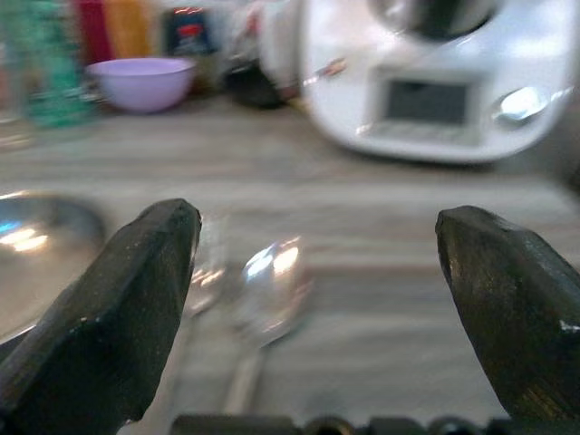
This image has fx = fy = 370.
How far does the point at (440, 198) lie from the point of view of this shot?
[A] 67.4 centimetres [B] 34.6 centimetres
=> B
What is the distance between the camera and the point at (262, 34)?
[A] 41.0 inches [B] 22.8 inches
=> B
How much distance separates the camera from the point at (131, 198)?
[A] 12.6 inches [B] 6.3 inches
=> A
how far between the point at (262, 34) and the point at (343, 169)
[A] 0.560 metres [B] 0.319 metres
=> B
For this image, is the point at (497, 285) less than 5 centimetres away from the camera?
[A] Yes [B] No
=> B
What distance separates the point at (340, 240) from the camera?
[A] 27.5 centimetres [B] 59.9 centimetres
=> A
